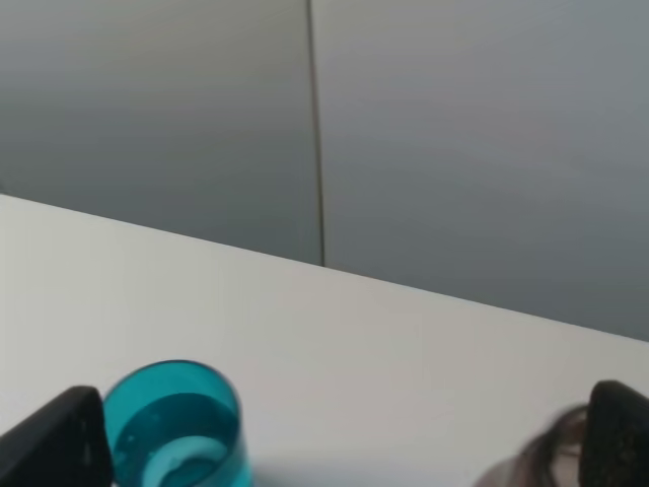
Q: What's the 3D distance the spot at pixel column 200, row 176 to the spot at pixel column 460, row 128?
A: 27.6 cm.
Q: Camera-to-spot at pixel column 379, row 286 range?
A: 45.4 cm.
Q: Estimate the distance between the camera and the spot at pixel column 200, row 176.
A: 63.8 cm.
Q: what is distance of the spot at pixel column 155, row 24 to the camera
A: 52.4 cm.
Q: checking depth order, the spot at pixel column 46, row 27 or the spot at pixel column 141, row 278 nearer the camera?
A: The spot at pixel column 141, row 278.
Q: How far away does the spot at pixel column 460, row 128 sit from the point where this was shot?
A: 50.2 cm.
